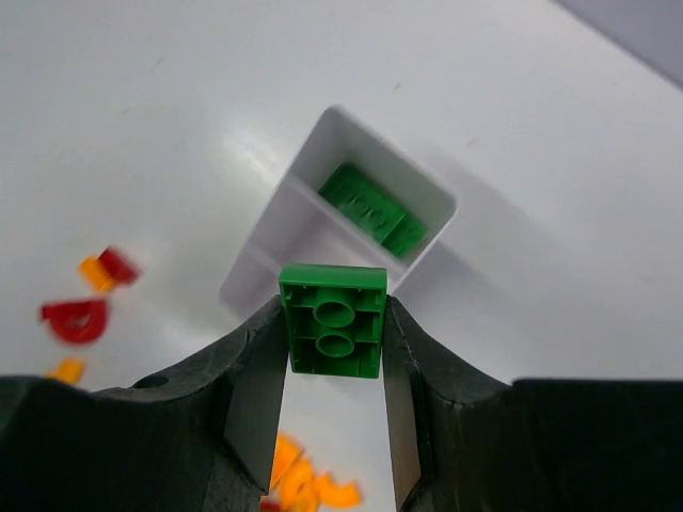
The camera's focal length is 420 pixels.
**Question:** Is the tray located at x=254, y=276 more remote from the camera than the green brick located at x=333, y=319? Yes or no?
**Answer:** yes

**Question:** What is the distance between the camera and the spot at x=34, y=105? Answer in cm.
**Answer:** 39.7

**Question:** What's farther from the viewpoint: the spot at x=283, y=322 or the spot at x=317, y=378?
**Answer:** spot at x=317, y=378

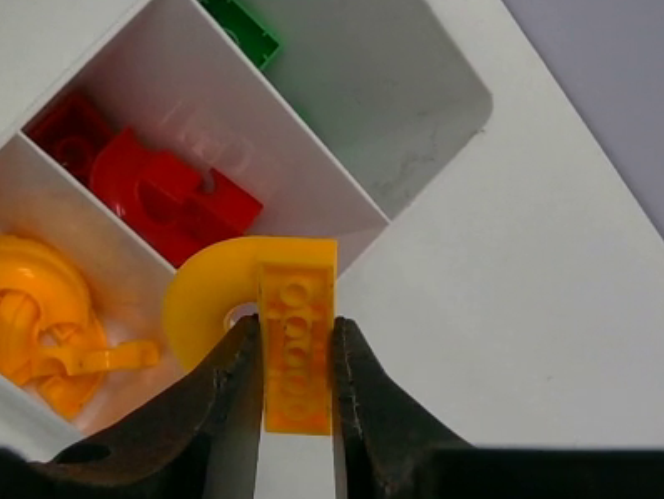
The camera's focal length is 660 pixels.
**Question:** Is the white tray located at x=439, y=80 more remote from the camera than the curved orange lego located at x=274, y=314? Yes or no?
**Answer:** yes

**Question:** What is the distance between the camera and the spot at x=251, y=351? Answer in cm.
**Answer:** 11.9

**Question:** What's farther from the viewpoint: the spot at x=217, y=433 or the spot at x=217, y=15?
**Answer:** spot at x=217, y=15

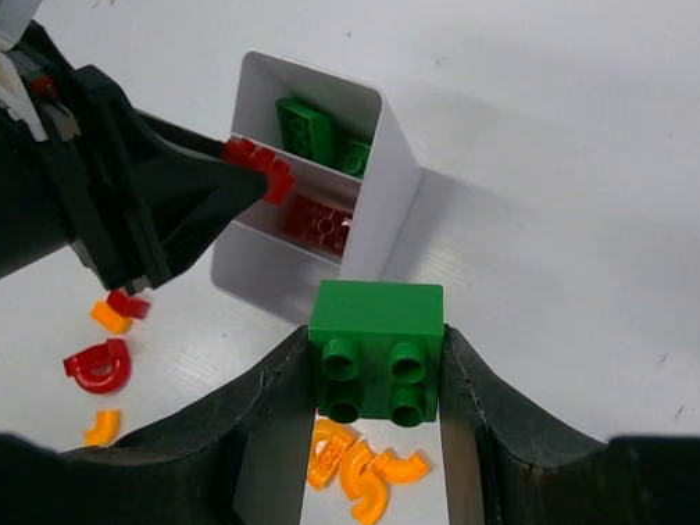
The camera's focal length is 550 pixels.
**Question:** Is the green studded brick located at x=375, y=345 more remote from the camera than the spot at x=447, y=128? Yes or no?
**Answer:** no

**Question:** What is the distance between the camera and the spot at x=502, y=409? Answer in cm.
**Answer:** 8.6

